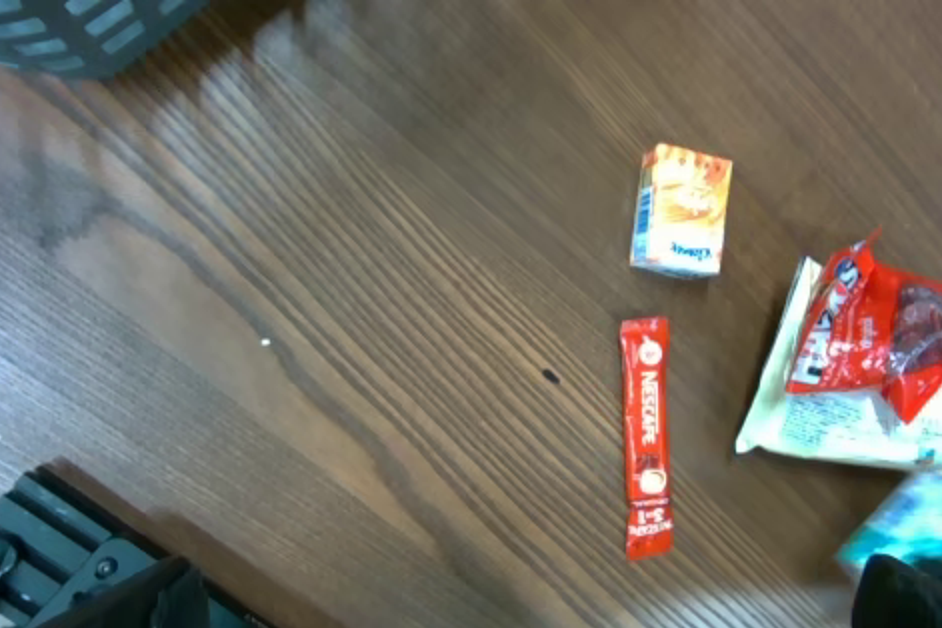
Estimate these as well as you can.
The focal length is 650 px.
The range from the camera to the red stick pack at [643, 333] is 16.3 in.
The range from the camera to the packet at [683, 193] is 15.6 in.
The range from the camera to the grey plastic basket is 10.6 in.
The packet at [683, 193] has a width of 2.2 in.
